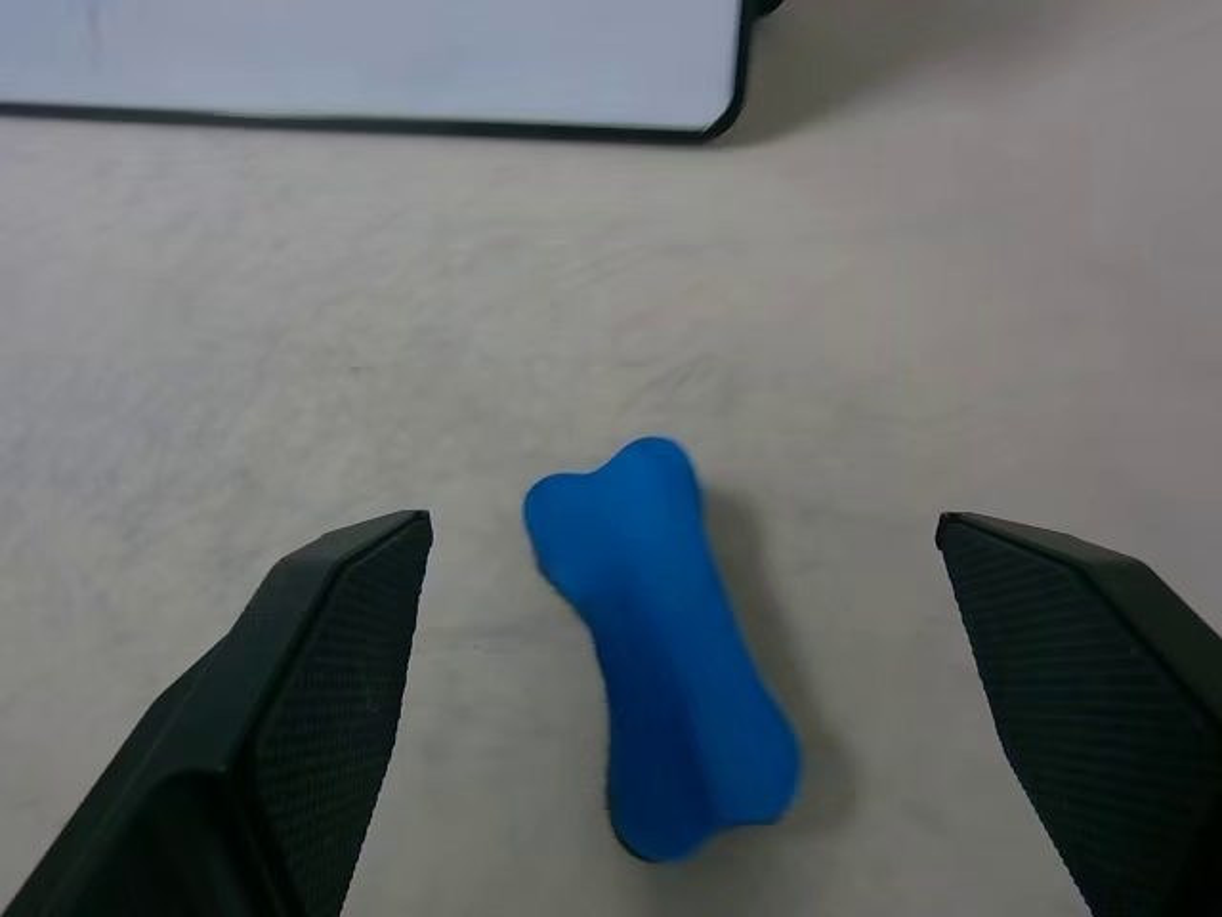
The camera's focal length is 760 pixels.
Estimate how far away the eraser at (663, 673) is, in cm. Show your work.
Actual size ≈ 6.9 cm
Edges: (586, 471), (723, 830)
Apparent size = sqrt((723 - 586)^2 + (830 - 471)^2) = 384 px
Distance = focal length * actual size / apparent size = 760 * 6.9 / 384 = 13.7 cm
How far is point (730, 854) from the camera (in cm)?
12.6
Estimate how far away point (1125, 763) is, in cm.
6.7
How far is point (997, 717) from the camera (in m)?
0.089
